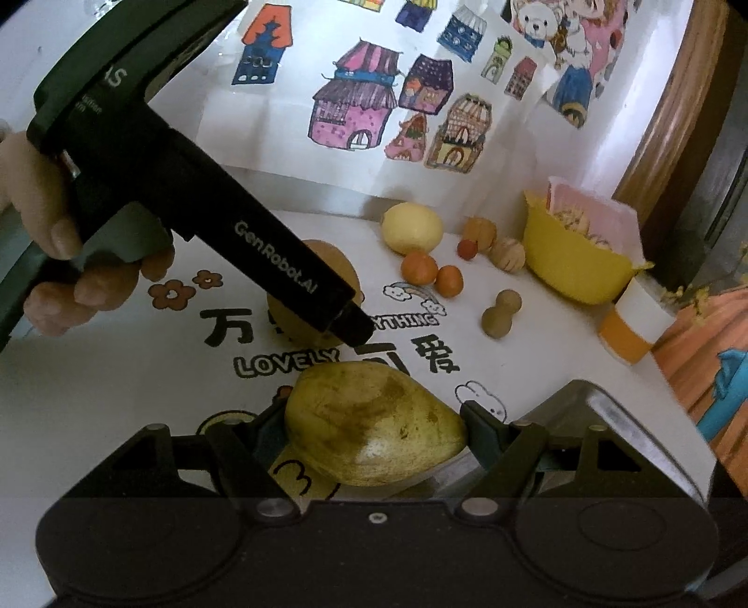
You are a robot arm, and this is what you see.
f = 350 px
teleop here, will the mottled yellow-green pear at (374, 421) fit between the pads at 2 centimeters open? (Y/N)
N.
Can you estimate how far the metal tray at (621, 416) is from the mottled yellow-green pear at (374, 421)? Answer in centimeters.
27.5
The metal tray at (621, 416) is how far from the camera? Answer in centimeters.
25.5
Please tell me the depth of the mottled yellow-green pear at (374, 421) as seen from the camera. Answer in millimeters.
107
